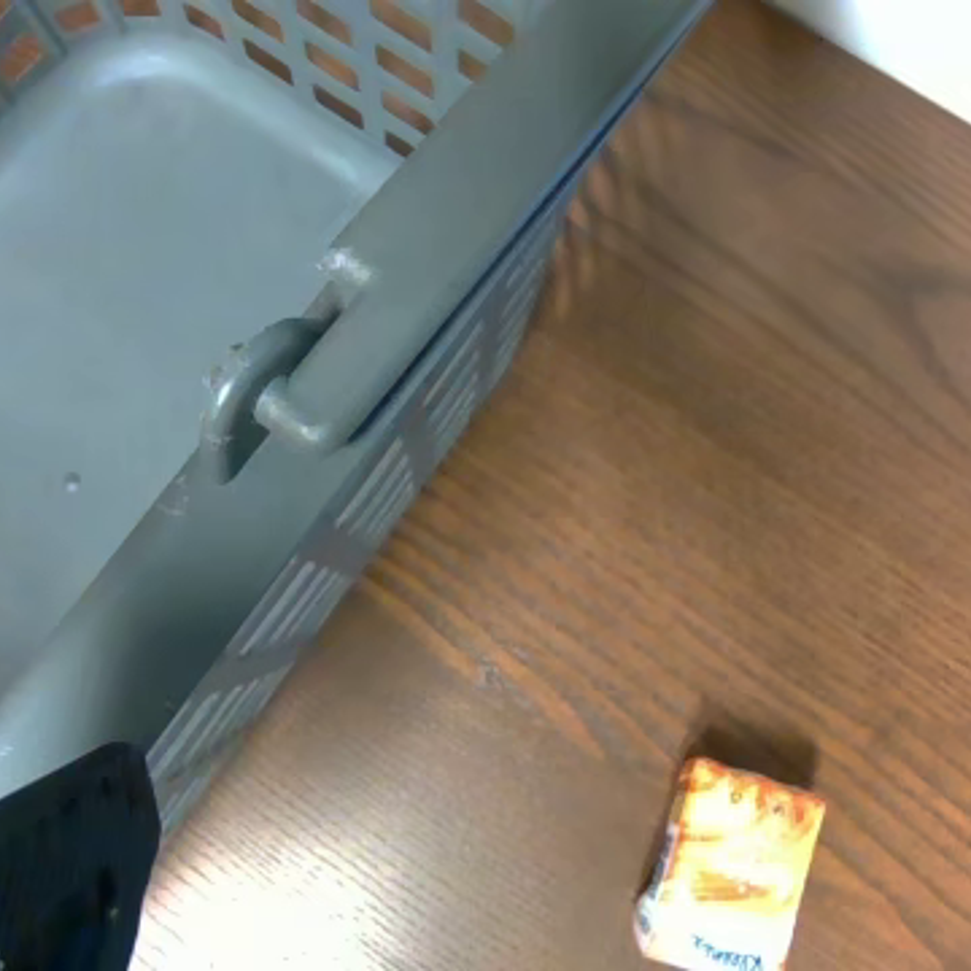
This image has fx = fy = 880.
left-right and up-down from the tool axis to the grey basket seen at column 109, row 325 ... left by 0.196 m, then down by 0.030 m
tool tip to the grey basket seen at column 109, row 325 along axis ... 0.297 m
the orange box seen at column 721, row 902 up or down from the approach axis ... down
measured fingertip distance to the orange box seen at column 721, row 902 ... 0.263 m
